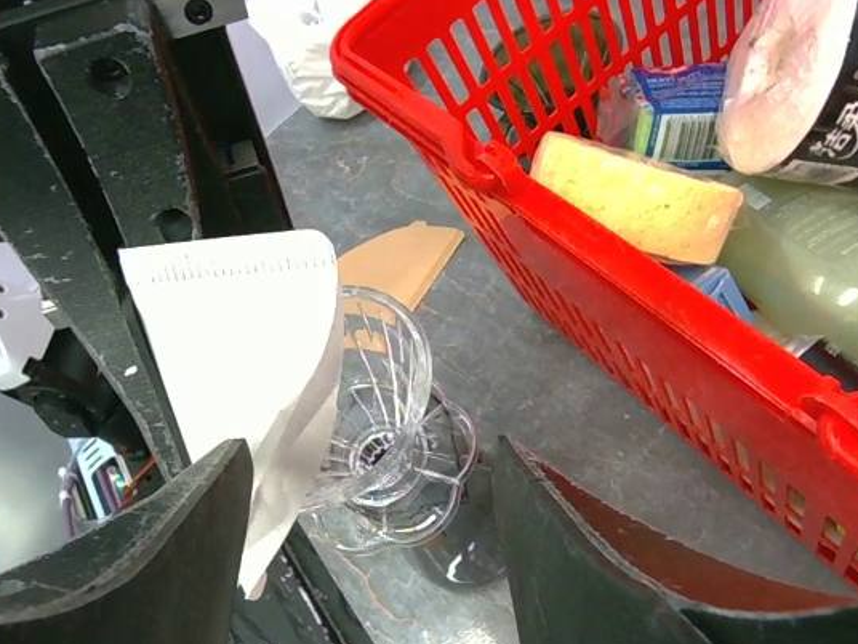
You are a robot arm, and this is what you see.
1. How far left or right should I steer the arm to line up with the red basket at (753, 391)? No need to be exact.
11 cm right.
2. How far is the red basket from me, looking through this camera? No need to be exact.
Around 19 cm.
